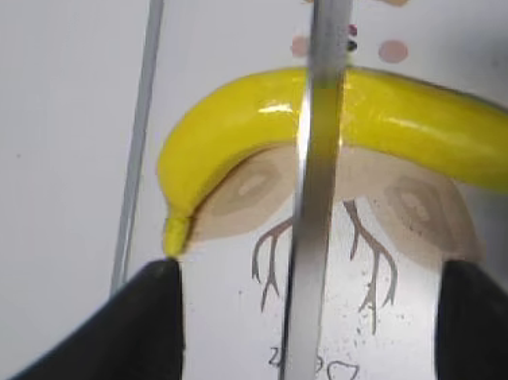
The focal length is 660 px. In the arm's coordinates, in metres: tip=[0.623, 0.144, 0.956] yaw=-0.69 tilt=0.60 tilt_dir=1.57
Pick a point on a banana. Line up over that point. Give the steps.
Banana: pixel (359, 120)
Where the gripper would land: (466, 247)
Offset right in the image ~ -0.038 m
Offset up in the image ~ 0.053 m
Image right, in the arm's axes = (cos(yaw), sin(yaw)) = (cos(-0.69), sin(-0.69)) = (0.771, -0.637)
Image up, in the arm's axes = (-sin(yaw), cos(yaw)) = (0.637, 0.771)
Move = offset right * image right + offset up * image up = -0.038 * (0.771, -0.637) + 0.053 * (0.637, 0.771) = (0.004, 0.065) m
Target = tip + move = (0.623, 0.144) + (0.004, 0.065) = (0.627, 0.209) m
Distance to move = sqrt(0.004**2 + 0.065**2) = 0.065 m
Lined up already (within 0.02 m)? 0.065 >= 0.02, so no
